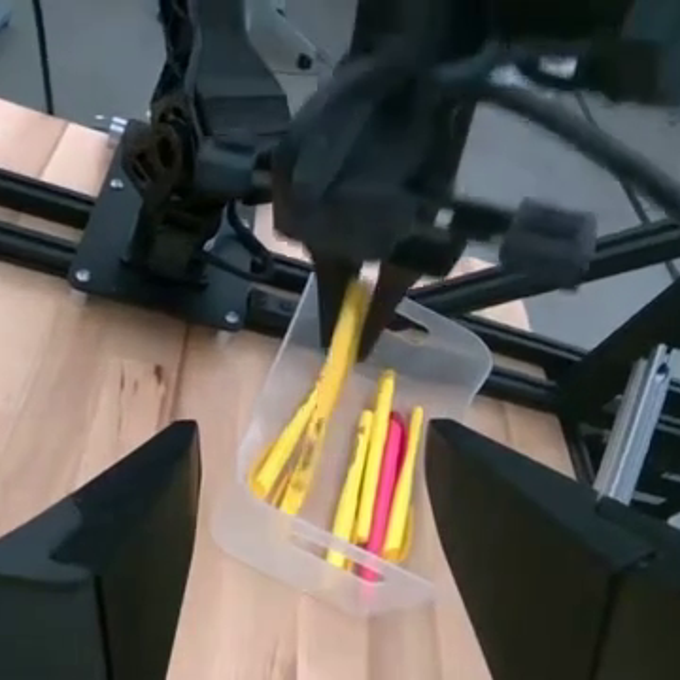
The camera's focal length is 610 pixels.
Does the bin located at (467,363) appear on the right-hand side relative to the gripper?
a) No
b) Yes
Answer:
b
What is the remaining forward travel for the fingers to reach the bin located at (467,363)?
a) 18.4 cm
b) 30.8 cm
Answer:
b
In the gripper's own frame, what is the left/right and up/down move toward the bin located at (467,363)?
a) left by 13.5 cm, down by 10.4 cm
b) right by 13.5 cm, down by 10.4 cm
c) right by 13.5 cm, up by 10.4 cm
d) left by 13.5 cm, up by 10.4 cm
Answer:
b
